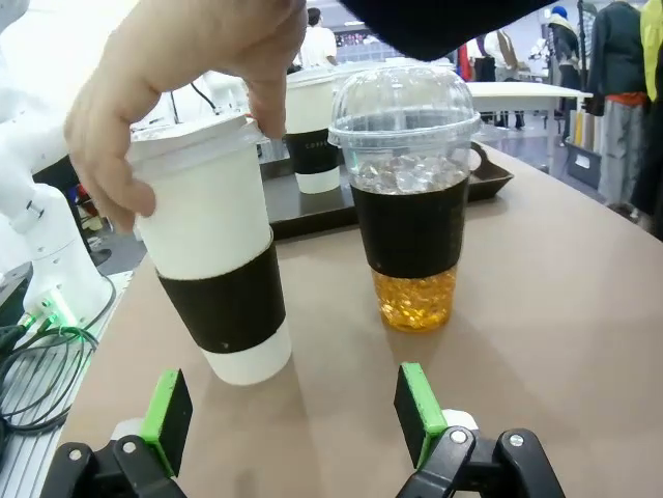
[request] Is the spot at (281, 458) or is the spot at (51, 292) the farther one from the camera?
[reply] The spot at (51, 292), it's more distant.
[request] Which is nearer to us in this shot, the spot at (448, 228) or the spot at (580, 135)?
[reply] Going with the spot at (448, 228).
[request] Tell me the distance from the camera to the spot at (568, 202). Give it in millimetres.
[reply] It's about 412 mm away.
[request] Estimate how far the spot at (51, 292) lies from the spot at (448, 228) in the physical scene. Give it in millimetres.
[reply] Around 644 mm.
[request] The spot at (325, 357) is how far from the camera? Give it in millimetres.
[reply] The spot at (325, 357) sits about 257 mm away.
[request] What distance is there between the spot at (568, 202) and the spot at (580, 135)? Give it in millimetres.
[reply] I get 2985 mm.
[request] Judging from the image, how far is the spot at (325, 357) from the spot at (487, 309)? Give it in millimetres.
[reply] Estimated: 129 mm.
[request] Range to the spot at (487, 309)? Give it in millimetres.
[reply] Approximately 272 mm.
